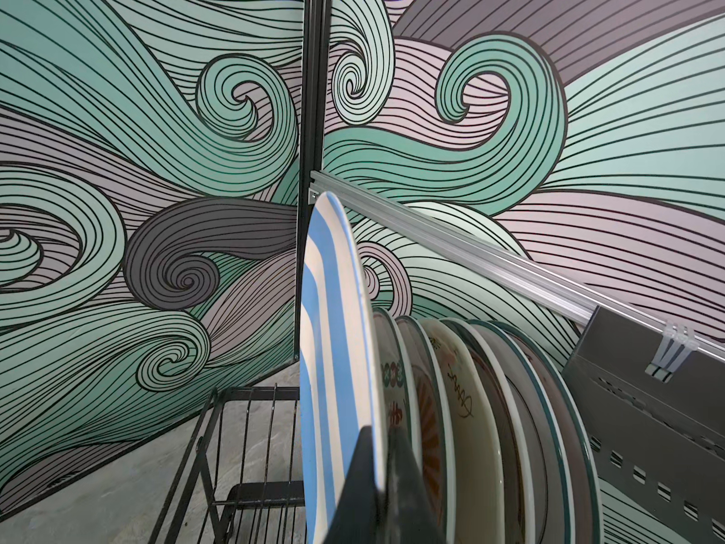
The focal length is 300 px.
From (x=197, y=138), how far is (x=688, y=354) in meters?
0.598

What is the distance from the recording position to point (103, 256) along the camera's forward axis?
1.402 feet

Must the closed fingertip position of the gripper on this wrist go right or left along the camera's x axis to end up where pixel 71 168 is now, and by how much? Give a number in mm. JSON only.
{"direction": "left", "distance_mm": 345}

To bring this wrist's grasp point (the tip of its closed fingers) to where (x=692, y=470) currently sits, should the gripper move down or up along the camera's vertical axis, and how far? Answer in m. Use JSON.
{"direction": "down", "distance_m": 0.056}

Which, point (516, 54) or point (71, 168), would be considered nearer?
point (516, 54)

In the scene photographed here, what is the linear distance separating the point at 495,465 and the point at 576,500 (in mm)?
48

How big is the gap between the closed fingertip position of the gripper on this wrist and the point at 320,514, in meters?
0.085

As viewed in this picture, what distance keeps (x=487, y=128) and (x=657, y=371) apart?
0.281 meters

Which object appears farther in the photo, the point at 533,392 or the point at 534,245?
the point at 534,245

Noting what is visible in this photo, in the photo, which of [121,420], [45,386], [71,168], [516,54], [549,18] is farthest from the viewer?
[121,420]

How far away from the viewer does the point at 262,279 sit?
61.7cm

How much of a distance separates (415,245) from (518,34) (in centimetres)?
25.8

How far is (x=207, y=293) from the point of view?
1.800 feet

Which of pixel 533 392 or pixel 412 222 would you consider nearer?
pixel 533 392

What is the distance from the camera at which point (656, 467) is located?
0.176m

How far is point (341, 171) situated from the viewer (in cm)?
53.2

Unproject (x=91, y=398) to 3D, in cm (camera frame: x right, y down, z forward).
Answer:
(-41.1, 17.9, 48.7)

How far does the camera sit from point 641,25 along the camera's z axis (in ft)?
0.795

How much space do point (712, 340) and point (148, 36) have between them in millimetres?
646

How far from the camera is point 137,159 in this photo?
41.0cm

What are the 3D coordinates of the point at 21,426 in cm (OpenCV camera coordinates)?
(-46.0, 19.5, 44.0)

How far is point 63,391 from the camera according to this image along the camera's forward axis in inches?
17.97

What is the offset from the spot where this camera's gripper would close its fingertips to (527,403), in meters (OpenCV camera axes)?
(0.094, 0.024, 0.084)

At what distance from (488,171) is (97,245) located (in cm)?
50.9

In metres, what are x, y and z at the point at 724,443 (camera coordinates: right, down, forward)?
(0.294, 0.130, 0.233)

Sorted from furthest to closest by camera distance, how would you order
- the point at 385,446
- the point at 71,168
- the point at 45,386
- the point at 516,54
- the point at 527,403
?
the point at 45,386, the point at 71,168, the point at 516,54, the point at 527,403, the point at 385,446

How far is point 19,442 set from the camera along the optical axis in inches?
17.61
